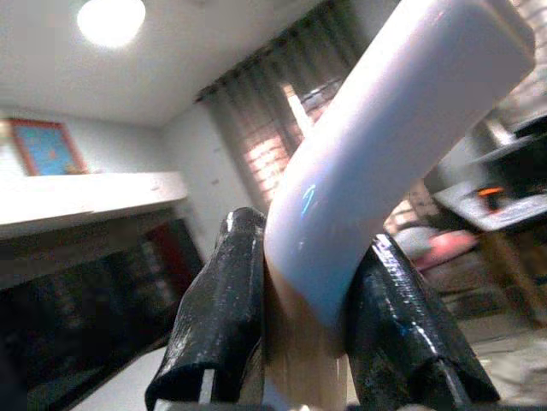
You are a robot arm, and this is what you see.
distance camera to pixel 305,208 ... 6 cm.
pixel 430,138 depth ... 6 cm.
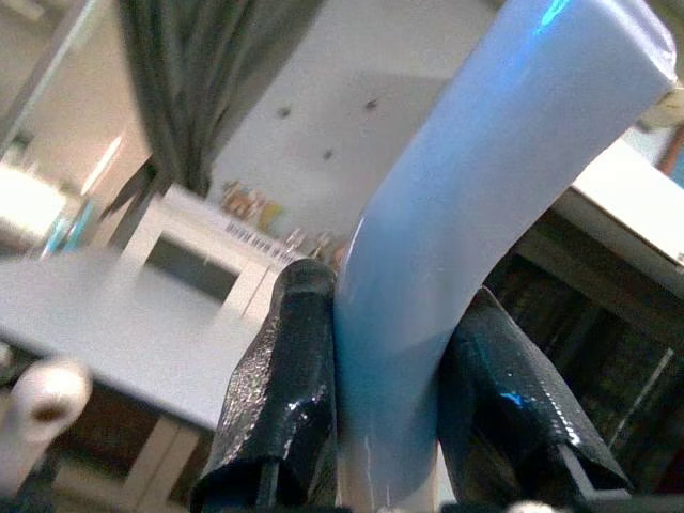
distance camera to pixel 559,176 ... 6 cm.
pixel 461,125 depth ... 6 cm.
